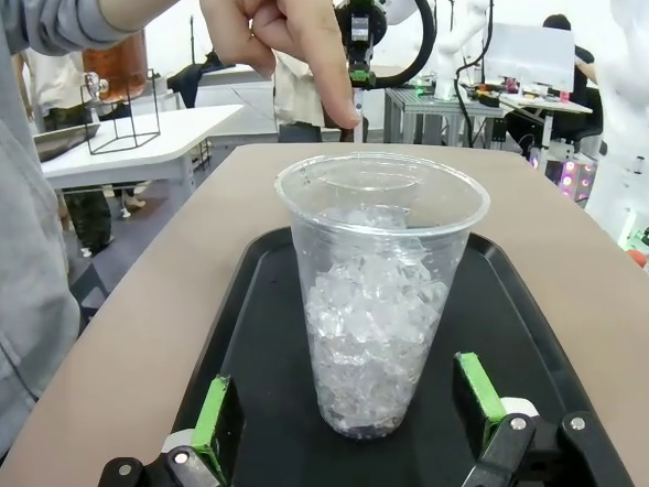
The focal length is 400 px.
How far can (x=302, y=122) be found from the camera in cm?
213.7

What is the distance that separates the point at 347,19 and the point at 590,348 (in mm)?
458

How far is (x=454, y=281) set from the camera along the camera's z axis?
36.3 centimetres

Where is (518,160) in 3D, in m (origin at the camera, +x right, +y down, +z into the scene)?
(0.385, -0.168, 0.721)

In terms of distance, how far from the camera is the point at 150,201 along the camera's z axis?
2.86 meters

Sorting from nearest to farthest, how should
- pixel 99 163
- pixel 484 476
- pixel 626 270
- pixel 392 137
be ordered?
pixel 484 476 → pixel 626 270 → pixel 99 163 → pixel 392 137

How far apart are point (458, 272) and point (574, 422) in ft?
0.98

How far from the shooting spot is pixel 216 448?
106 mm

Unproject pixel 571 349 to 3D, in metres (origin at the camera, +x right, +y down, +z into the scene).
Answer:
(0.202, 0.086, 0.275)

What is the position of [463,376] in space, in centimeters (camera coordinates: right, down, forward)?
(4.5, 4.4, 12.1)

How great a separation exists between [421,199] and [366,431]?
13.4 cm

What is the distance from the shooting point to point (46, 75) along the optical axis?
1.70 metres

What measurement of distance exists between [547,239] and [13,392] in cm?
61.5

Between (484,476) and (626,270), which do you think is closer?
(484,476)

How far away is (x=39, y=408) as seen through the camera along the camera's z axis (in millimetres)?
231

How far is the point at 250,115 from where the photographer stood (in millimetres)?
3489

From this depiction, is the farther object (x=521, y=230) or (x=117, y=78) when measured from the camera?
(x=117, y=78)

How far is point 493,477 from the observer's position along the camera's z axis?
73 mm

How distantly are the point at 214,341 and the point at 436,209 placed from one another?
7.40 inches

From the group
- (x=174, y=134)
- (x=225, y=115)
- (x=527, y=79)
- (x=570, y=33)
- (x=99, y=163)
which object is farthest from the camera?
(x=527, y=79)

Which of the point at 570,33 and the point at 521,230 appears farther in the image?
the point at 570,33

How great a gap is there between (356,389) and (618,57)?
72.0cm

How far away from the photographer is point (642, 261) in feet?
1.43
